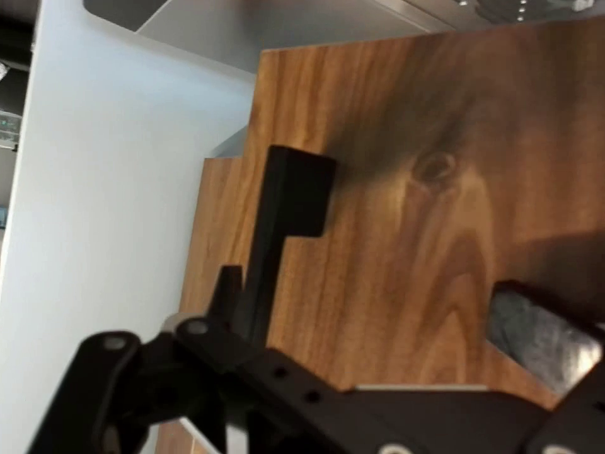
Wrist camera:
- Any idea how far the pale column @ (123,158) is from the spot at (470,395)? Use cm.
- Around 82.2 cm.
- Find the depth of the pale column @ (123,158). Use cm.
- Around 81.9 cm.
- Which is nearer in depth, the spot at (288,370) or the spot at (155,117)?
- The spot at (288,370).
